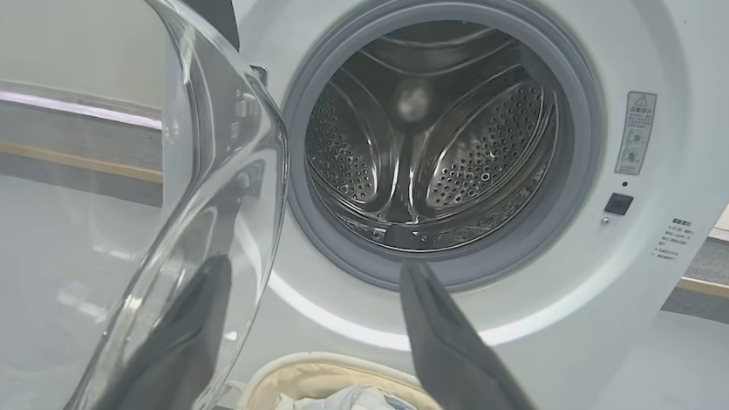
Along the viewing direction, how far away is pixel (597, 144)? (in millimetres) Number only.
449

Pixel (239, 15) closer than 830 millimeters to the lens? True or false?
true

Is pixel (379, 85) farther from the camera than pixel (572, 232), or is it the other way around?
pixel (379, 85)

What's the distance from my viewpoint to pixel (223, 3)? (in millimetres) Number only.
323

